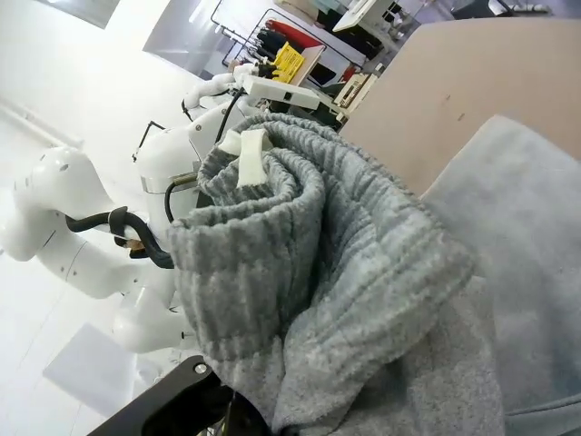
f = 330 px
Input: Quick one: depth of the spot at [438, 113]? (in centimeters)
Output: ~40 centimeters
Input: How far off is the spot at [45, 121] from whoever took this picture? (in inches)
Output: ~120 inches
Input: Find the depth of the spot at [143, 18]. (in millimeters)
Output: ~2995 millimeters
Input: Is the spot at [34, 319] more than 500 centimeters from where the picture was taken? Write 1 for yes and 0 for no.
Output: 0
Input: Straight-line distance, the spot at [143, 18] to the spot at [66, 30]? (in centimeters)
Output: ~101 centimeters
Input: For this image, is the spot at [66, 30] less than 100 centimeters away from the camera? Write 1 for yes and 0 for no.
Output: 0
